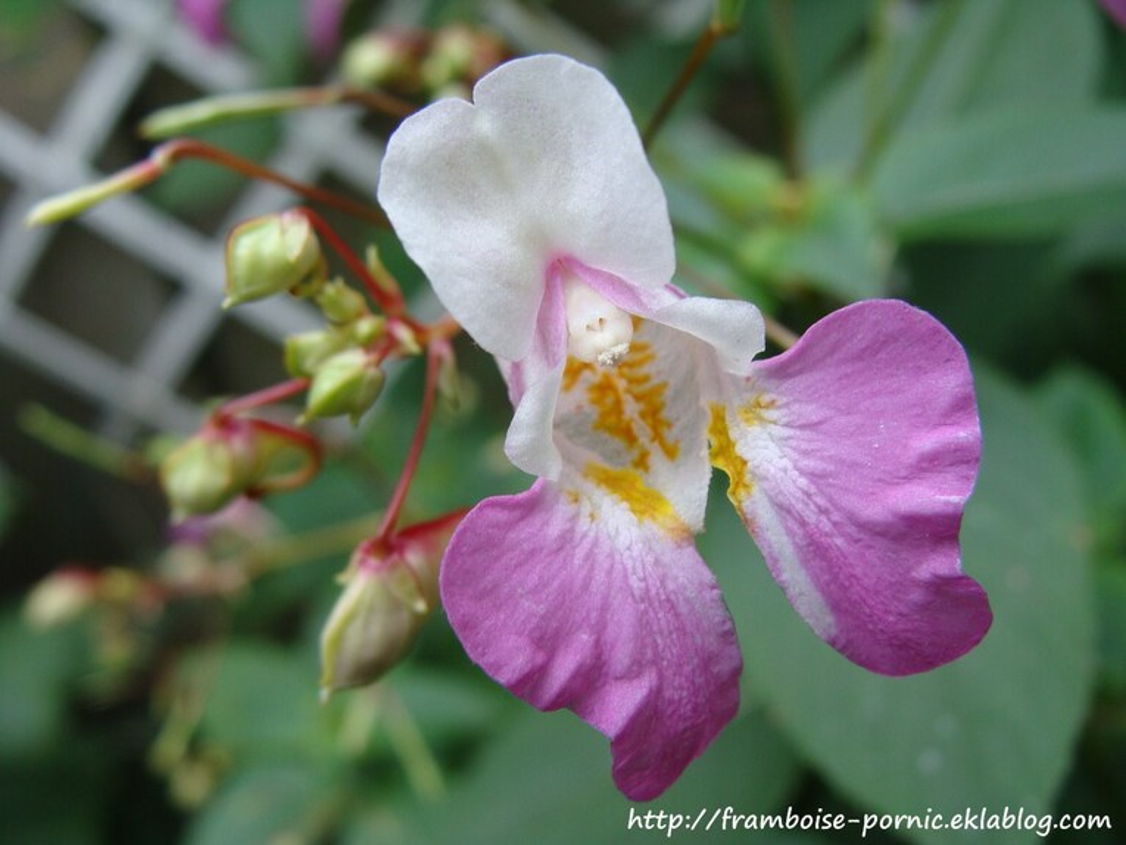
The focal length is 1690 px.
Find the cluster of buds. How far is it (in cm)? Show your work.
Pixel: (323, 383)
Endpoints: (323, 683), (334, 89)
Apparent size = √((334 − 323)² + (683 − 89)²) = 594 px
Physical size ≈ 3.0 cm
Depth = focal length × physical size / apparent size = 1690 × 3.0 / 594 = 8.5 cm
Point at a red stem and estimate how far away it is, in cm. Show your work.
Pixel: (262, 174)
Endpoints: (156, 147), (389, 221)
Apparent size = √((389 − 156)² + (221 − 147)²) = 244 px
Physical size ≈ 1.3 cm
Depth = focal length × physical size / apparent size = 1690 × 1.3 / 244 = 9.0 cm
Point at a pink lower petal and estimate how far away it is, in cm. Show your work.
Pixel: (866, 483)
Endpoints: (842, 309), (895, 672)
Apparent size = √((895 − 842)² + (672 − 309)²) = 367 px
Physical size ≈ 1.6 cm
Depth = focal length × physical size / apparent size = 1690 × 1.6 / 367 = 7.4 cm
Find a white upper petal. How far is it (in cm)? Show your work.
Pixel: (526, 195)
Endpoints: (402, 239), (643, 150)
Apparent size = √((643 − 402)² + (239 − 150)²) = 257 px
Physical size ≈ 1.2 cm
Depth = focal length × physical size / apparent size = 1690 × 1.2 / 257 = 7.9 cm
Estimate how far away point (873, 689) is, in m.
0.094
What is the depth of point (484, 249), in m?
0.077
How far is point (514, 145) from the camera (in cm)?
7.5
